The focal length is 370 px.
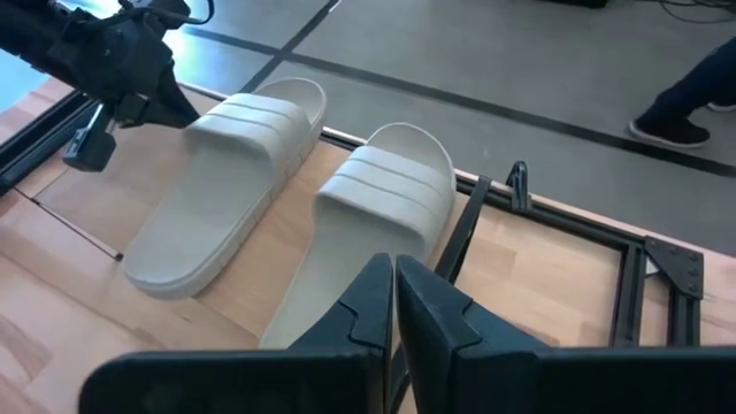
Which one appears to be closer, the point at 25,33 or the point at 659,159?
the point at 25,33

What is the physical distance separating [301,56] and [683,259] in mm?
2070

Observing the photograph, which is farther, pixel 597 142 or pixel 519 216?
pixel 597 142

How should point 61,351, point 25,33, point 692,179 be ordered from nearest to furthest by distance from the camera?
point 25,33 < point 61,351 < point 692,179

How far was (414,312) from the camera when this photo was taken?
0.268ft

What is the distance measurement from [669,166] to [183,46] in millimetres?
2609

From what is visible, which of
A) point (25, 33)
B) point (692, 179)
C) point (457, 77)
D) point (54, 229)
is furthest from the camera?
point (457, 77)

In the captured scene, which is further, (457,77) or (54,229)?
(457,77)

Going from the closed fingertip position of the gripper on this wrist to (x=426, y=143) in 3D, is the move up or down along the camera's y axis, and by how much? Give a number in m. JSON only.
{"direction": "up", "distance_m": 0.081}

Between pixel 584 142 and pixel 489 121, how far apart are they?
0.424 metres

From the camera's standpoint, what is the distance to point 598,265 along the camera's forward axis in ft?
1.524

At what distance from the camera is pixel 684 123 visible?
1.548m

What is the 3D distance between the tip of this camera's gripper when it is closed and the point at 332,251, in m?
0.201

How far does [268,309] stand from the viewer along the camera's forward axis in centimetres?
30.3

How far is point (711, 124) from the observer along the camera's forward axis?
1.674m

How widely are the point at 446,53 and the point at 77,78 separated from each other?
2043 millimetres

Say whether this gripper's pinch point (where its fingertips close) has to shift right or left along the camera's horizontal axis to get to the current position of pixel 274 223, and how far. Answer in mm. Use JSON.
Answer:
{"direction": "left", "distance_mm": 96}

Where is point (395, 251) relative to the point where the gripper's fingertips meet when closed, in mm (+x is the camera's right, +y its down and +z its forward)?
(12, 16, 186)

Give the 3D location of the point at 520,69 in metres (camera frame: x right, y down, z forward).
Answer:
(0.810, -0.724, 1.960)

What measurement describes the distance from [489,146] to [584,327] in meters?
1.355

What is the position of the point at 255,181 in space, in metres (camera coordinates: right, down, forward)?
(-0.103, -0.025, 0.352)

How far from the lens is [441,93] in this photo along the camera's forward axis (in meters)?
1.899

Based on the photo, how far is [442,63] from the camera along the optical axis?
202.6 centimetres

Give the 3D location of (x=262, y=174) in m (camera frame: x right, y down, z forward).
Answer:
(-0.096, -0.031, 0.352)

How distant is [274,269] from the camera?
1.059 feet

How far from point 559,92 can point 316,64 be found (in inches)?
50.14

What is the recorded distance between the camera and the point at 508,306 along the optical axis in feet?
1.451
